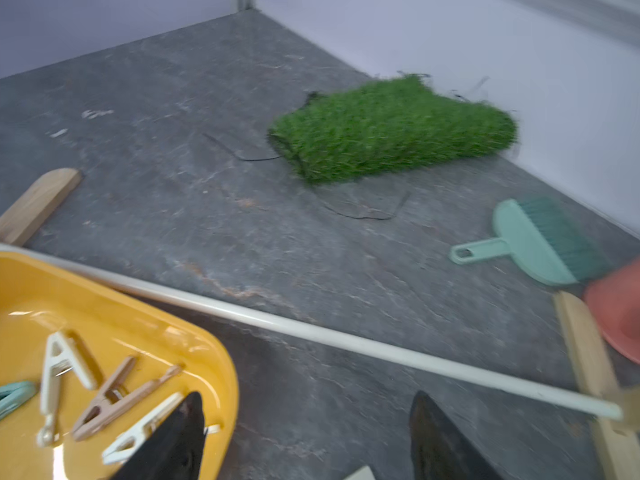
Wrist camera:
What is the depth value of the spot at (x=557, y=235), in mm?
404 mm
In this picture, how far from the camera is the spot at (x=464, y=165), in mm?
467 mm
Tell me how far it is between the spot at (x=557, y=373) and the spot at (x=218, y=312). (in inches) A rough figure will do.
13 in
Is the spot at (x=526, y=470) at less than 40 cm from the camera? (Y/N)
Y
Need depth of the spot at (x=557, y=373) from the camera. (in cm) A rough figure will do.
31 cm
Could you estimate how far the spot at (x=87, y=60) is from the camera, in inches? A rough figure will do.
19 in
